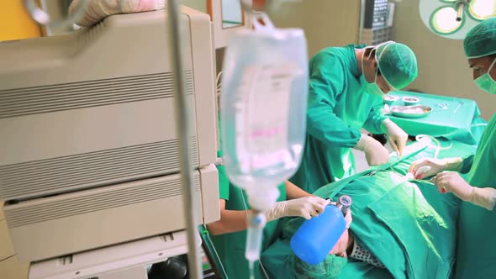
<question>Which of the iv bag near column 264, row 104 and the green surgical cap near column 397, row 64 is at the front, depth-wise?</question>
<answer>the iv bag</answer>
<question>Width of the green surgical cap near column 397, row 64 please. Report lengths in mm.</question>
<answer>184 mm</answer>
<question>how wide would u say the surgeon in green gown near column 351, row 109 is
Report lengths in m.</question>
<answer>0.451 m</answer>
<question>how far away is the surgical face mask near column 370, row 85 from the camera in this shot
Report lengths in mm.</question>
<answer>2380 mm</answer>
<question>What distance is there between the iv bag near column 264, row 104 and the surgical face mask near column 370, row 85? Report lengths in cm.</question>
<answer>136.2 cm</answer>
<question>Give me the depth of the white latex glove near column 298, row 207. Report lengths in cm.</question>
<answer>183.0 cm</answer>
